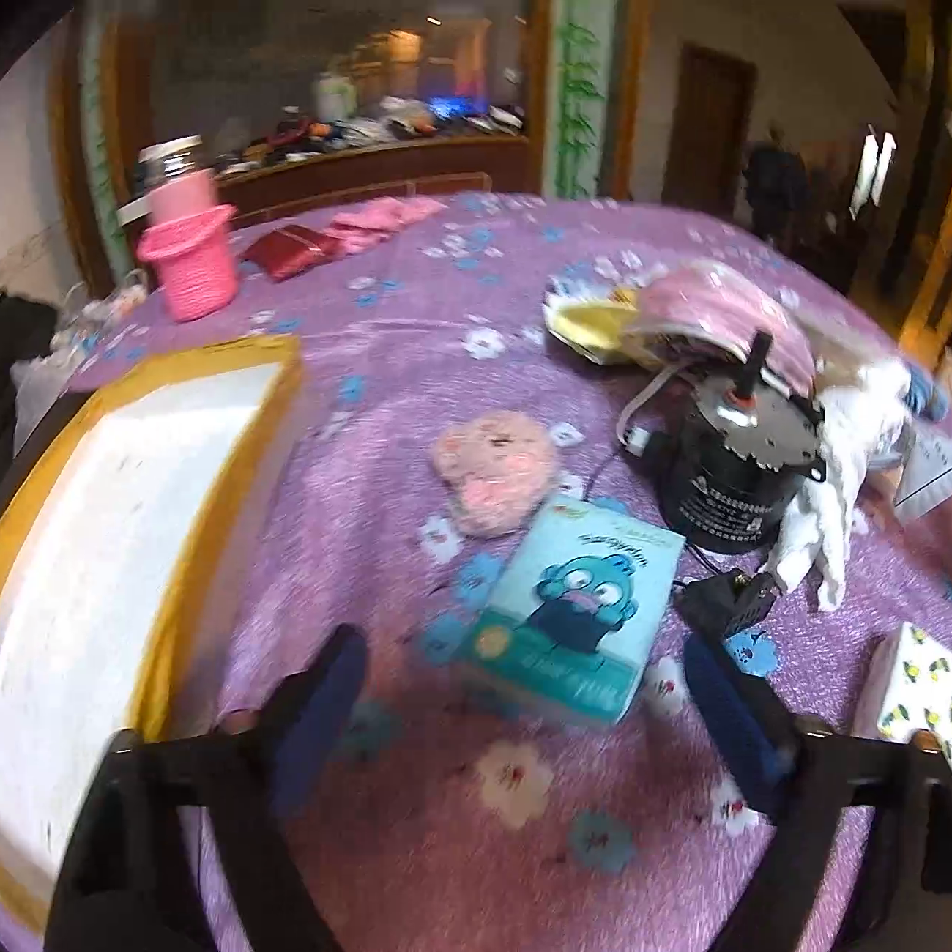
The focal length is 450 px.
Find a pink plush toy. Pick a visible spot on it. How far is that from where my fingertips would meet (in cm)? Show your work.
Where the fingertips would meet: pixel (522, 622), depth ≈ 13.1 cm
Pink plush toy: pixel (498, 469), depth ≈ 17.3 cm
Ahead = object depth - fingertip depth = 17.3 - 13.1 = 4.2 cm
Right of the fingertips ≈ -0.9 cm
Down from the fingertips ≈ -4.9 cm
Distance = sqrt(ahead^2 + right^2 + down^2) = sqrt(4.2^2 + (-0.9)^2 + (-4.9)^2) = 6.5 cm
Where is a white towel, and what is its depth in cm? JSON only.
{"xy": [833, 469], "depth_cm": 16.4}
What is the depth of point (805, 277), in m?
0.466
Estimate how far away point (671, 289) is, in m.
0.166
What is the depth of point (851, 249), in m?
1.934
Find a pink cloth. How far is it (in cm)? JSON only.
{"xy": [384, 217], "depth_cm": 42.5}
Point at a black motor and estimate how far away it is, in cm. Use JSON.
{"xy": [731, 461], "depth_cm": 15.0}
